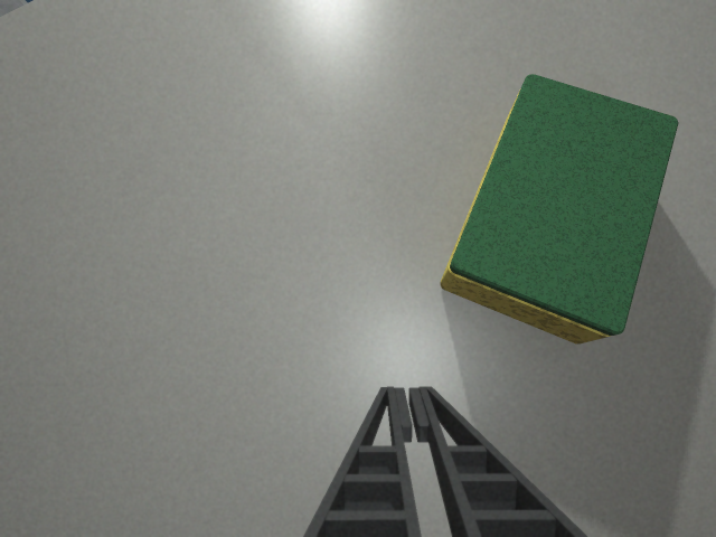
Teleop check — nudging the hand 0.04 m forward, would it still be short of the sponge near (564,212)? Reply YES or NO.
YES.

Lateral offset, tool tip to pixel (307,488)? Answer in m.
Left 0.036 m.

Where's the sponge near (564,212) relative to the claw, left or right?
Right.

my fingertips and pixel (64,510): how far apart? Answer in m.
0.191 m.

Which way must you shift to be aligned with pixel (261,314): left or right?
Left.

